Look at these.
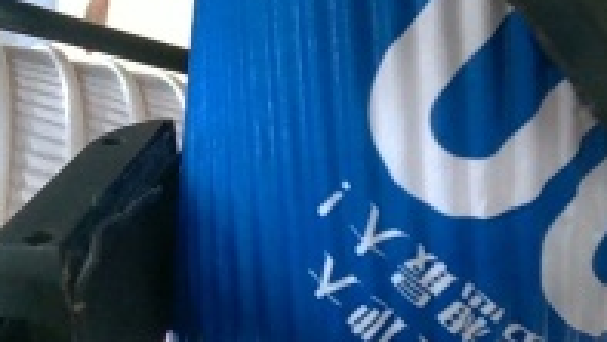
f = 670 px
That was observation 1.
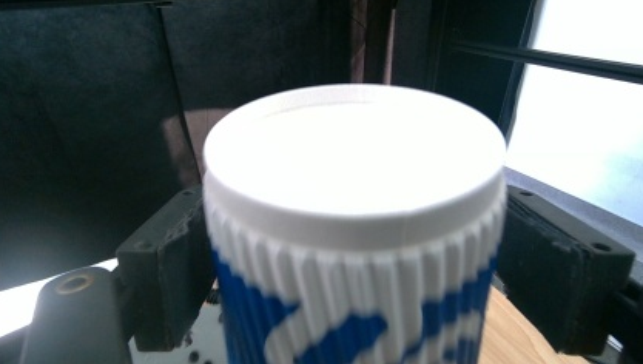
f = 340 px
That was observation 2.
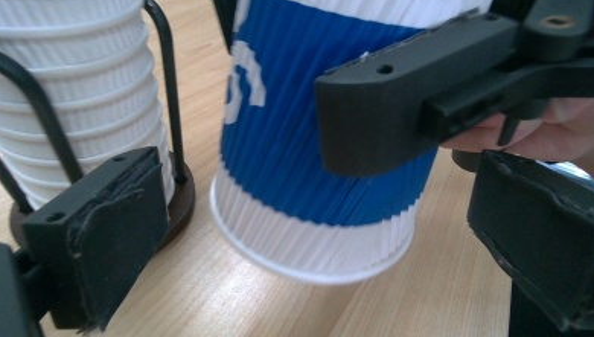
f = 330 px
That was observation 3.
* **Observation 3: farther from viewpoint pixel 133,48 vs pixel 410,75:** pixel 133,48
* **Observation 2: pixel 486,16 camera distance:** 1236 mm
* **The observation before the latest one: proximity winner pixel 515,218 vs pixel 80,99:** pixel 515,218
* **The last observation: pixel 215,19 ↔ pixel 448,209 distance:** 427 mm
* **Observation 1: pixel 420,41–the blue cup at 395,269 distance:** 20 mm
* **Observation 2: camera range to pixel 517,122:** 1649 mm
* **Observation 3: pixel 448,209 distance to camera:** 267 mm
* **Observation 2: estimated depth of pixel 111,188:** 1130 mm
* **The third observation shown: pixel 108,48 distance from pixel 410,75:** 126 mm
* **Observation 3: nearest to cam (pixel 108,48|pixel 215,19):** pixel 108,48
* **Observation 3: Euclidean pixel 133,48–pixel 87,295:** 115 mm
